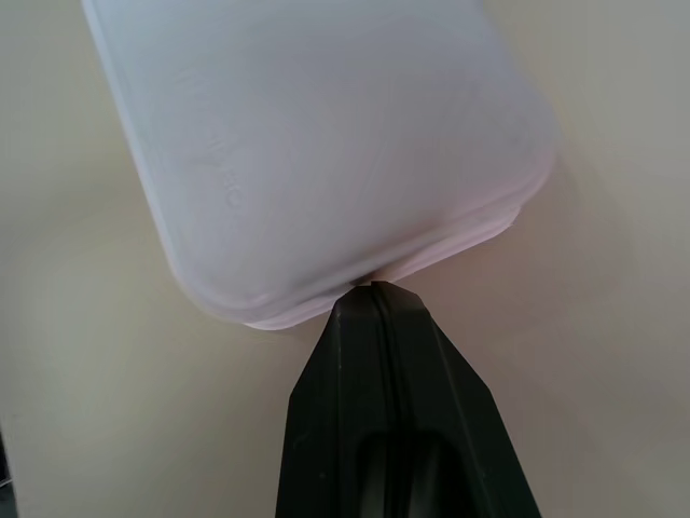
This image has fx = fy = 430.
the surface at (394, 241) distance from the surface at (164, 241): 47 mm
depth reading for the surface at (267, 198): 85 mm
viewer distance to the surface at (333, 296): 85 mm
